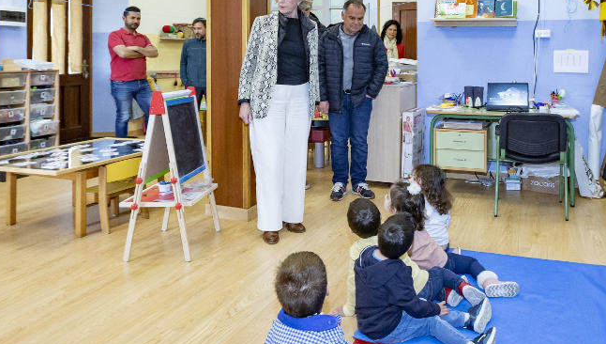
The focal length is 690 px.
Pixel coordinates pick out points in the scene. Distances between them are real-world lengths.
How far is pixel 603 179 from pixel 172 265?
410 centimetres

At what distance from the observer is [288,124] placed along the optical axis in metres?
4.67

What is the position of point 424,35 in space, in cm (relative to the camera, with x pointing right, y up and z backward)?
(118, 132, -676)

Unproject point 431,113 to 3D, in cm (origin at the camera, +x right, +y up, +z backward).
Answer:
(117, 53, -631)

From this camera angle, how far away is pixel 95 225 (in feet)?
16.6

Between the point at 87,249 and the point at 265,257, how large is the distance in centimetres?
116

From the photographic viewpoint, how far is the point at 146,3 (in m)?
9.90

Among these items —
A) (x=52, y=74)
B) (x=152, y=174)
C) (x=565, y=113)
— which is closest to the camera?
(x=152, y=174)

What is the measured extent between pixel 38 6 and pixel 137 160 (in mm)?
4299

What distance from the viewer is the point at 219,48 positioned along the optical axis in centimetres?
510

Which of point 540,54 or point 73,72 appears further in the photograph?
point 73,72

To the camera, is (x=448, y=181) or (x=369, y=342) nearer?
(x=369, y=342)

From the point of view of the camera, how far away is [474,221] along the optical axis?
205 inches

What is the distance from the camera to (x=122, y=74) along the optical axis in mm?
7588

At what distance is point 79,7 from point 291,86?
553cm

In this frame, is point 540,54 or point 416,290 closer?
point 416,290

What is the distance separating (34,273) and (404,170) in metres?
3.64

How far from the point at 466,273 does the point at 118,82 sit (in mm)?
5097

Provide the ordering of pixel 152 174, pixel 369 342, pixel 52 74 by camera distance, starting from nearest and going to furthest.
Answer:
pixel 369 342, pixel 152 174, pixel 52 74

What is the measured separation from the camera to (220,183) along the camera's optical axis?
207 inches

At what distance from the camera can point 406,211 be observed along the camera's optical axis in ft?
11.3

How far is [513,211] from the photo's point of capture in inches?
219

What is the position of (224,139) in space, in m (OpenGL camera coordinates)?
(-0.58, 0.24, -5.16)
